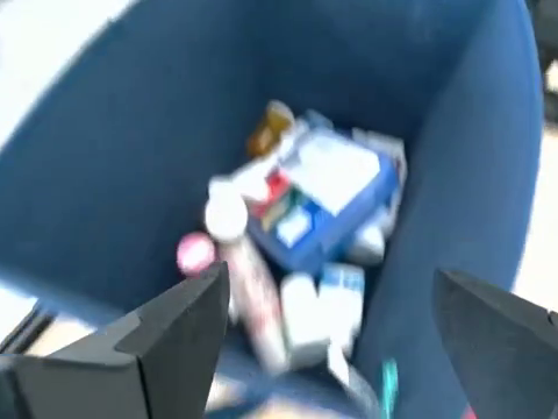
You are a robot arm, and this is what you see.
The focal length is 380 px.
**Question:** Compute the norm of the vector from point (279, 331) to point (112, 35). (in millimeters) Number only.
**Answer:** 282

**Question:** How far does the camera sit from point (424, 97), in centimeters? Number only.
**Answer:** 42.8

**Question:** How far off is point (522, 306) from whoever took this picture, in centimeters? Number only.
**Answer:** 7.4

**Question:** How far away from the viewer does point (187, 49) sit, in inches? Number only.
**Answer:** 13.8

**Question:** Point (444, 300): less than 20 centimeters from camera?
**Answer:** yes

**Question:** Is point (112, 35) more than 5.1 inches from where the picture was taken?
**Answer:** yes

